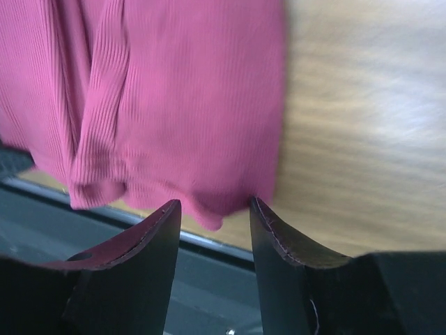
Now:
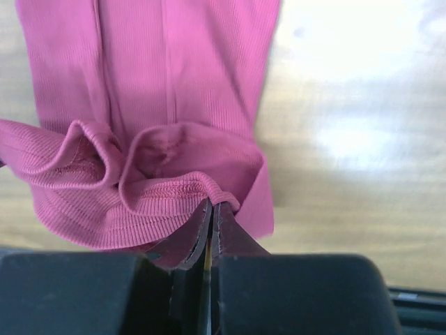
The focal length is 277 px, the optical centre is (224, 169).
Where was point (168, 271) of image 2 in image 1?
on the gripper
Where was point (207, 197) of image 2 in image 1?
moved
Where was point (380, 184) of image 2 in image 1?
[398, 157]
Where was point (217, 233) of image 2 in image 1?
on the gripper
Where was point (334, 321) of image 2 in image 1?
on the gripper
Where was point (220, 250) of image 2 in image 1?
on the gripper
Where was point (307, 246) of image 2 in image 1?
hidden
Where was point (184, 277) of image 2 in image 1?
on the gripper
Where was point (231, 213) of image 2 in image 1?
on the gripper
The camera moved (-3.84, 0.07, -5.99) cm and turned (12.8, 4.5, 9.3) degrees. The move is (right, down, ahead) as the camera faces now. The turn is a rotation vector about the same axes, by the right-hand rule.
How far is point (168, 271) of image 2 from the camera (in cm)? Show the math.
In image 1: it moves with the camera, so can't triangulate
Depth by eye ≈ 4.3 cm
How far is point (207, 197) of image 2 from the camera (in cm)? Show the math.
In image 1: it moved, so can't triangulate
Depth by eye ≈ 14.4 cm
